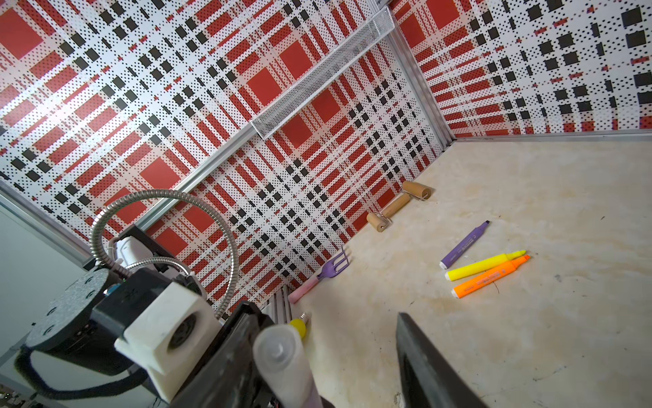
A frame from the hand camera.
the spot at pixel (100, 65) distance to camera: 52.5 centimetres
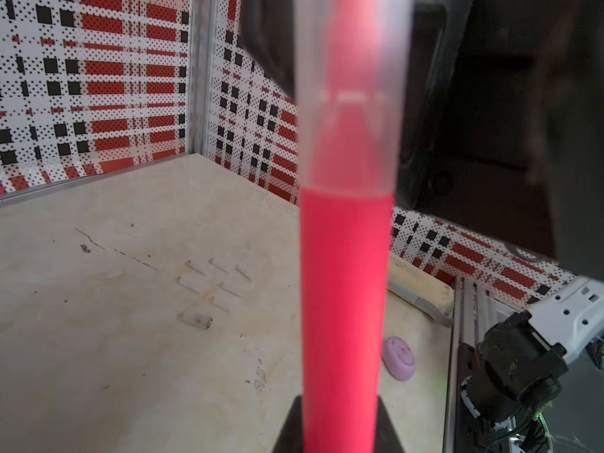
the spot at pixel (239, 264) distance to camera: 52.6 centimetres
